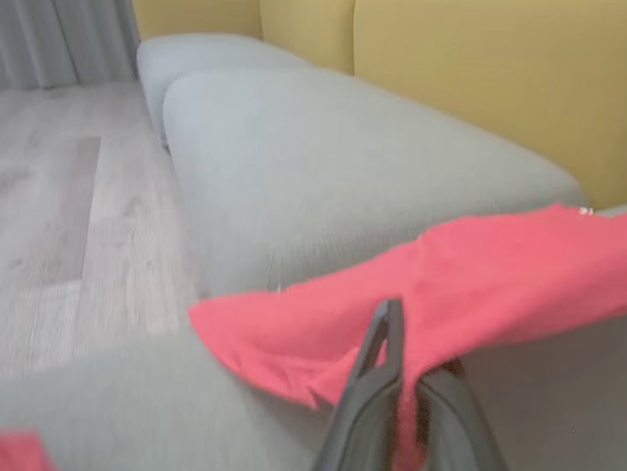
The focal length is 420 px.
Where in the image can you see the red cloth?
(542,268)

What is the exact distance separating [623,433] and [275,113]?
0.797 meters

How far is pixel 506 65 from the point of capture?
0.822 metres

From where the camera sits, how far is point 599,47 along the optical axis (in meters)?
0.622

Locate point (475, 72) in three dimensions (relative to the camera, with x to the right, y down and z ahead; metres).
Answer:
(0.356, -0.363, 0.914)

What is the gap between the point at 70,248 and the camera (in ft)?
4.038

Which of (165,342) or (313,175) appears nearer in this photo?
(165,342)

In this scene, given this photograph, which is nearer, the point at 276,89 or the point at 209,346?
the point at 209,346

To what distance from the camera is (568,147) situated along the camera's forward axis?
2.290 feet

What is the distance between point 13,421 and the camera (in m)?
0.248

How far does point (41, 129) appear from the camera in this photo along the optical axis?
2258 millimetres

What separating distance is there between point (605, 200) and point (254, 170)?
57.6 cm

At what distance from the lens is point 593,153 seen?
0.653m

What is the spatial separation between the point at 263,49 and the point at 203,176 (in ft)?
4.279

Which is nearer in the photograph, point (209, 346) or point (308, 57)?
point (209, 346)

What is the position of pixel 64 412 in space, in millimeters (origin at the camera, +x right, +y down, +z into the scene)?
(-134, 97, 248)

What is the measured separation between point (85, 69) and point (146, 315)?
2.831 meters

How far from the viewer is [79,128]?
224.9 cm
